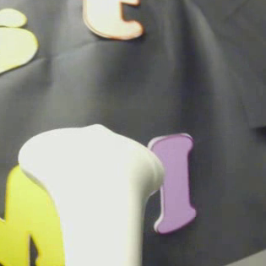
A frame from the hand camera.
Query: Compared with pixel (130, 89), is the steamer at (101, 264) closer to the camera? True or false?
Result: True.
Query: What's the difference between how far pixel (161, 241) is and how far pixel (0, 206) is from the camera?
Result: 150 millimeters behind.
Query: Along the viewing direction, how far away is pixel (223, 34)?
Result: Somewhere near 729 millimeters.
Query: So how far away from us is pixel (167, 56) in this picture?
Result: Close to 762 millimeters.
Query: Are the camera and pixel (171, 111) separated by more than 1000 millimeters? True or false?
Result: False.
Query: Estimate the real-world distance between pixel (223, 34) and the steamer at (101, 264).
Result: I'd say 800 millimeters.
Query: Please report the distance between the lens and pixel (49, 29).
Result: I'd estimate 702 millimeters.
